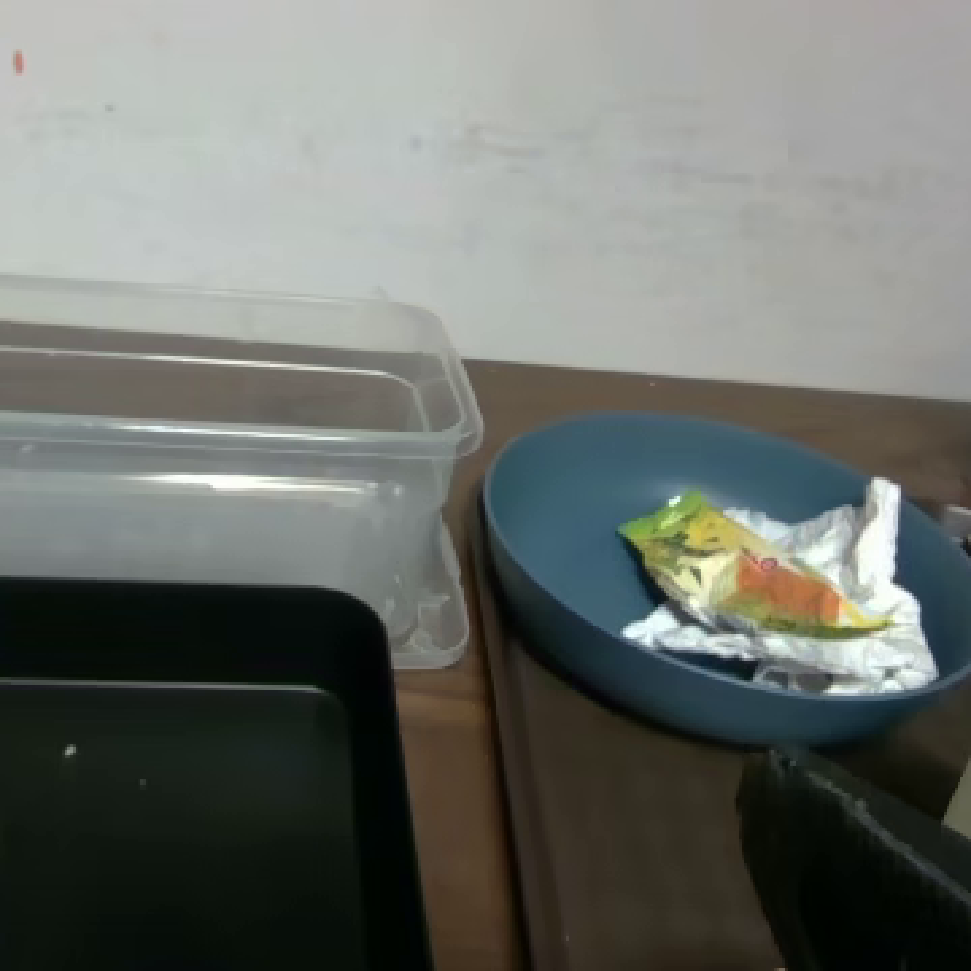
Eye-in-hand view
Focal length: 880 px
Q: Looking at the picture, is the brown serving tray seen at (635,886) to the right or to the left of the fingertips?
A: right
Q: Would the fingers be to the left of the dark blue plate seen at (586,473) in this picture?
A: yes
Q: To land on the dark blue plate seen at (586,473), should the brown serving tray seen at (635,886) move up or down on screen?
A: up
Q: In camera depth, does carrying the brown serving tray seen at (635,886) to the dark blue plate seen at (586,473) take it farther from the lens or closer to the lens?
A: farther
